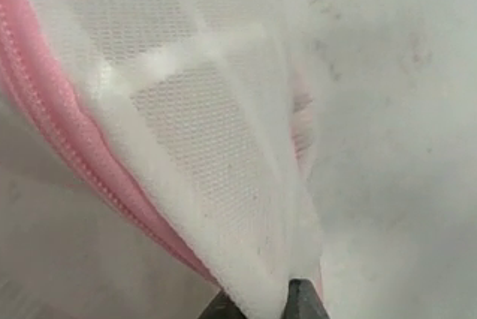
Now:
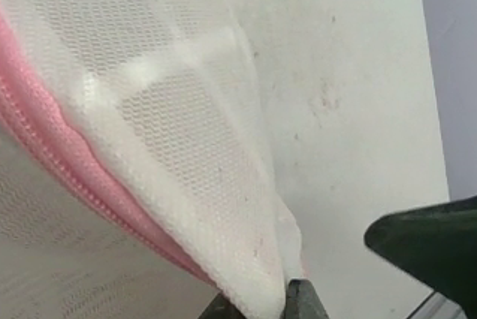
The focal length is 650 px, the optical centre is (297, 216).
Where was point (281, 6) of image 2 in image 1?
out of view
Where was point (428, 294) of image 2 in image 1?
out of view
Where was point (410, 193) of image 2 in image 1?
out of view
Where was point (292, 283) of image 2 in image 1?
on the gripper
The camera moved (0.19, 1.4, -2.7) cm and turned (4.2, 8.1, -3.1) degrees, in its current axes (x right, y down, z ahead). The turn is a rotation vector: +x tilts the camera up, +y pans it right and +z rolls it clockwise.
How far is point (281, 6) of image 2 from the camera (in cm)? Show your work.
Same point in image 1: out of view, so can't triangulate
Depth ≈ 46.5 cm
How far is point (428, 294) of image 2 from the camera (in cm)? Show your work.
Same point in image 1: out of view, so can't triangulate
Depth ≈ 68.2 cm
